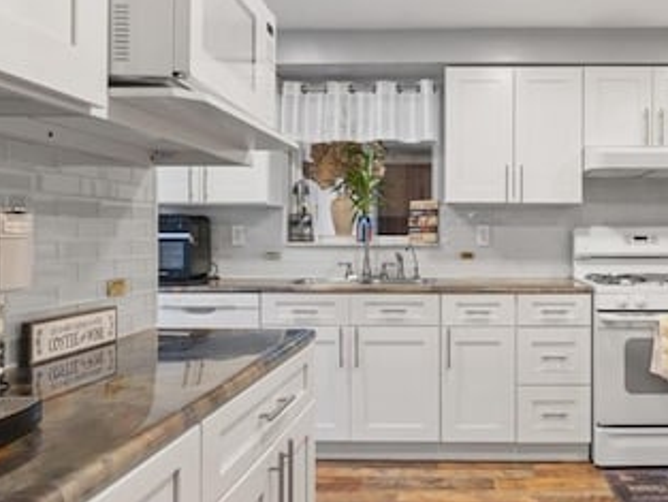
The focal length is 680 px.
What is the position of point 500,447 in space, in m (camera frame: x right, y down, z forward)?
(0.88, 1.04, 3.48)

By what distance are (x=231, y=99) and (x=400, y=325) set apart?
218cm

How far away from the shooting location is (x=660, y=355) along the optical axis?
3125 mm

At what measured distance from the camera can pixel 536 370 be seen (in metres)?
3.41

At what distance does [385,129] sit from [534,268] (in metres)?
1.24

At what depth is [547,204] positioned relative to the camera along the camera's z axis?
12.5 ft

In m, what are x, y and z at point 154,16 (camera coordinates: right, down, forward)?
(-0.32, -0.43, 1.31)

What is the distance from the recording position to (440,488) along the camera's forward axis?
123 inches

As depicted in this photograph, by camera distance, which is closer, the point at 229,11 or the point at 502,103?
the point at 229,11

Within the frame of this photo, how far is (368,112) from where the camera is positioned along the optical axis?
4.10m

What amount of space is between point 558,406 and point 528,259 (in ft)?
3.27

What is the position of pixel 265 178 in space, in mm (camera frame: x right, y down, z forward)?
(-370, -419, 4032)

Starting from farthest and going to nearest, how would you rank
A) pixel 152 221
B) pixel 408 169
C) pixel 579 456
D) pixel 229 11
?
pixel 408 169, pixel 579 456, pixel 152 221, pixel 229 11

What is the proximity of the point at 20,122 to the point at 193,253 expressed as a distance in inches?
99.4

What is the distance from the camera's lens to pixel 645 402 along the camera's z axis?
320 centimetres

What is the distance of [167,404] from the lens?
1187 millimetres

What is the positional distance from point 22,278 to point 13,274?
0.10ft

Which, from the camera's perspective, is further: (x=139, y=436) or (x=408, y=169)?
(x=408, y=169)

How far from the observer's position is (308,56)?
391 centimetres

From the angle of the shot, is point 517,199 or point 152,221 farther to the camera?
point 517,199

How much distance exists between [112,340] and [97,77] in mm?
849

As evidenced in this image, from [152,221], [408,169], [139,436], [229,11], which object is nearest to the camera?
[139,436]

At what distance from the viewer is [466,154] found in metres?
3.79
